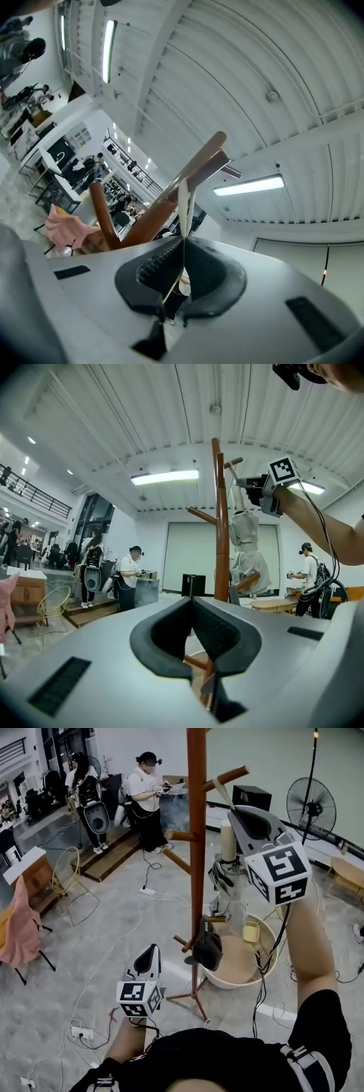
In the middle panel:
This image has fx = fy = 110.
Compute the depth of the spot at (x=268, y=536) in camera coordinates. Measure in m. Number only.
3.02

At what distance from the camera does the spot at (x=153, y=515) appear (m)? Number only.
3.94

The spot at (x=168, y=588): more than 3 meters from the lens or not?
yes

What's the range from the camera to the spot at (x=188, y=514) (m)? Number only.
3.64

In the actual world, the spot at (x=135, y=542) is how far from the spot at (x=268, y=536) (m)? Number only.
4.87

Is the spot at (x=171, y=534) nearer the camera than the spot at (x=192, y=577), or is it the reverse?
spot at (x=192, y=577)

